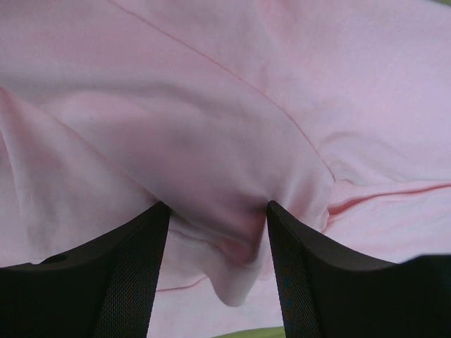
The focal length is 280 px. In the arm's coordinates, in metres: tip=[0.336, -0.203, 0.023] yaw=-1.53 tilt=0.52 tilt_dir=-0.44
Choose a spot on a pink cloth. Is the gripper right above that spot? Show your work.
Pink cloth: pixel (213, 109)
Spot straight below the gripper: (215, 207)
Error right in the image: about 0.001 m
Error up in the image: about 0.052 m
Image right, in the arm's axes = (cos(yaw), sin(yaw)) = (cos(-1.53), sin(-1.53)) = (0.041, -0.999)
Image up, in the arm's axes = (-sin(yaw), cos(yaw)) = (0.999, 0.041)
Move = error right * image right + error up * image up = 0.001 * (0.041, -0.999) + 0.052 * (0.999, 0.041) = (0.052, 0.001) m
New position = tip + move = (0.336, -0.203) + (0.052, 0.001) = (0.388, -0.202) m
Distance to move = sqrt(0.052^2 + 0.001^2) = 0.052 m
Lined up (within 0.02 m)? 0.052 >= 0.02, so no
